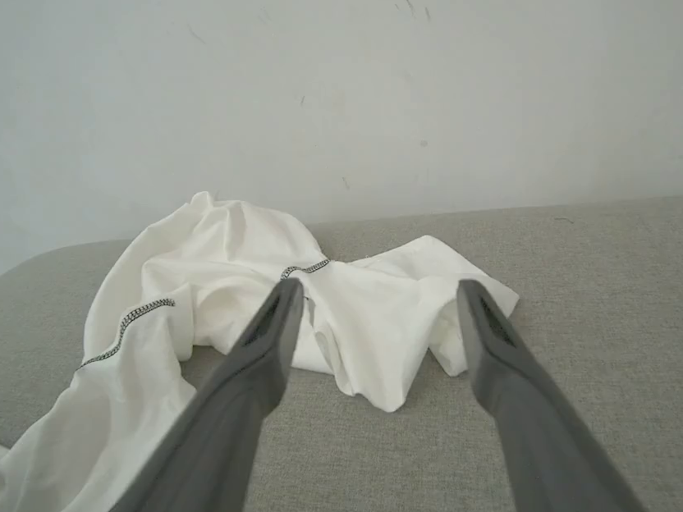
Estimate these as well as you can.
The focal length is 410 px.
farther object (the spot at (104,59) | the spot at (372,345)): The spot at (104,59)
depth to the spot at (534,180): 53 centimetres
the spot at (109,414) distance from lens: 30 centimetres
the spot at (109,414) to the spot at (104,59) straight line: 52 centimetres
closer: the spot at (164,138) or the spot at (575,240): The spot at (575,240)
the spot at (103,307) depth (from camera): 37 centimetres
